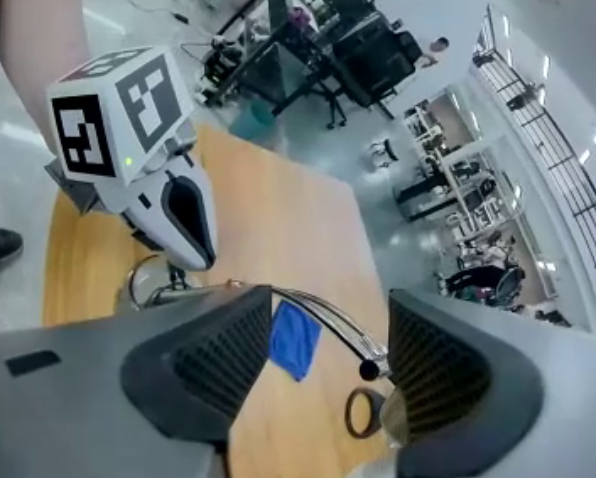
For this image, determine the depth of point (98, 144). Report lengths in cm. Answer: 12.9 centimeters
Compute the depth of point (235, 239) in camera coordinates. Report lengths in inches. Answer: 23.6 inches
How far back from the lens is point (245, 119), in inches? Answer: 60.8 inches
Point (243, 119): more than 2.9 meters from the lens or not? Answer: No
